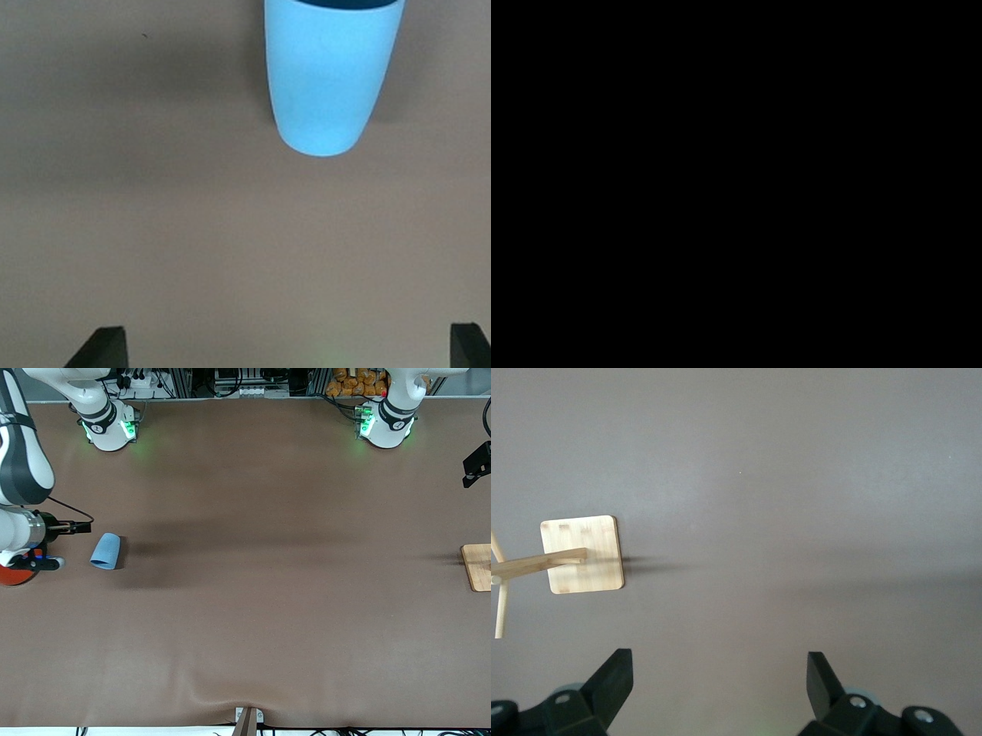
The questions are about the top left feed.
How far in front of the end effector tip, along its axis, is the cup at x=331, y=60? (Unit: centimeters)
14.4 cm
How much should the claw move across and up or down to aim at the cup at x=331, y=60? (Unit: centimeters)
1.5 cm right / 8.4 cm up
